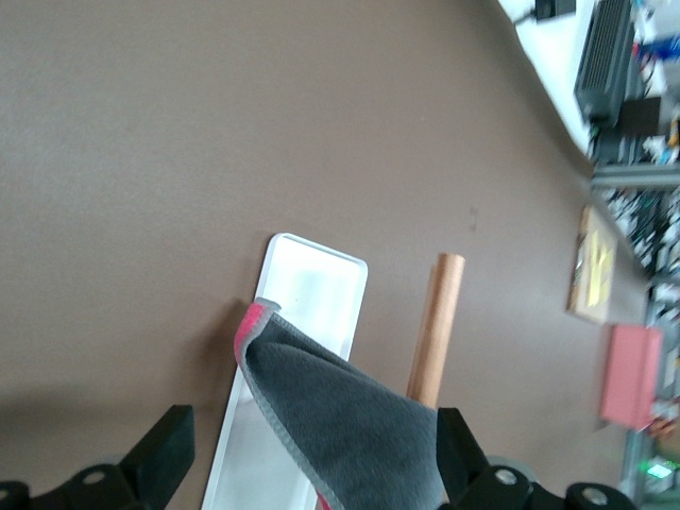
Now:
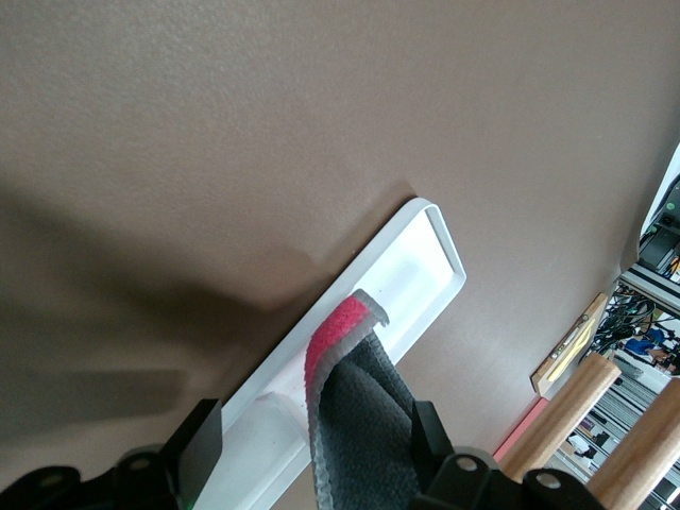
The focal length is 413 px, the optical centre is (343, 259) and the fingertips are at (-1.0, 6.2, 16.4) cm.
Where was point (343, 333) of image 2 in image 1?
[252, 325]
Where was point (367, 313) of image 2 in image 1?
[264, 308]
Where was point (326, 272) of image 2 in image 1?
[240, 303]
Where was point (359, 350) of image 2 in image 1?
[281, 335]
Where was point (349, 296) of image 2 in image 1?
[251, 305]
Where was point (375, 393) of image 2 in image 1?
[296, 355]
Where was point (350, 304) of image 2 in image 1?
[251, 308]
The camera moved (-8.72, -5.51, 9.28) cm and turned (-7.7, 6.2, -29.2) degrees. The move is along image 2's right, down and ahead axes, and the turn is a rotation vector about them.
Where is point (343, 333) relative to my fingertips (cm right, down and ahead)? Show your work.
Same point in image 1: (252, 325)
Lens distortion: small
With the camera's turn undone = (252, 325) rotated by (7.7, -6.2, 29.2) degrees = (199, 207)
Shift in x = 199 - 343 = -144 px
Pixels from centre = 199 - 343 = -144 px
Depth = (focal length * move right - pixels from centre * move ahead) / shift = (413 * (-8.72) - (-144) * 9.28) / (-144) = (-3601.36 - (-1336.32)) / (-144) = -2265.04 / (-144) = 15.7 cm
Right of the camera = (x - centre x) * depth / focal length = (343 - 343) * 15.7 / 413 = 0.0 cm
Down from the camera = (y - centre y) * depth / focal length = (333 - 259) * 15.7 / 413 = 2.8 cm
Offset = (right, down, depth) - fingertips = (0.0, 2.8, 15.7) - (-1.0, 6.2, 16.4) = (1.0, -3.4, -0.7) cm
Between the fingers? no
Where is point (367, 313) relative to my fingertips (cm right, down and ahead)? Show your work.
Same point in image 1: (264, 308)
Lens distortion: small
With the camera's turn undone = (264, 308) rotated by (7.7, -6.2, 29.2) degrees = (218, 198)
Shift in x = 218 - 367 = -149 px
Pixels from centre = 218 - 343 = -125 px
Depth = (focal length * move right - pixels from centre * move ahead) / shift = (413 * (-8.72) - (-125) * 9.28) / (-149) = (-3601.36 - (-1160)) / (-149) = -2441.36 / (-149) = 16.4 cm
Right of the camera = (x - centre x) * depth / focal length = (367 - 343) * 16.4 / 413 = 1.0 cm
Down from the camera = (y - centre y) * depth / focal length = (313 - 259) * 16.4 / 413 = 2.1 cm
Offset = (right, down, depth) - fingertips = (1.0, 2.1, 16.4) - (-1.0, 6.2, 16.4) = (2.0, -4.1, 0.0) cm
Between the fingers? no
